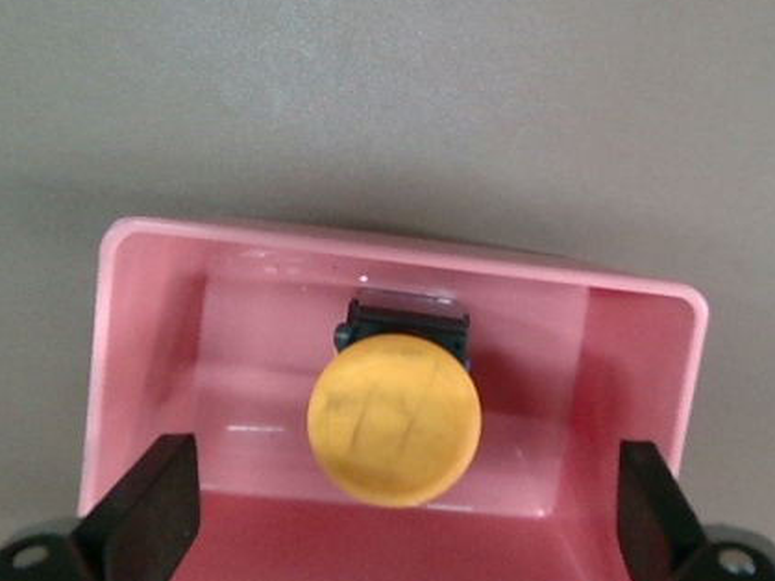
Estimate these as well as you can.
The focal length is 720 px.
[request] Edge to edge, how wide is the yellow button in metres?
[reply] 0.039
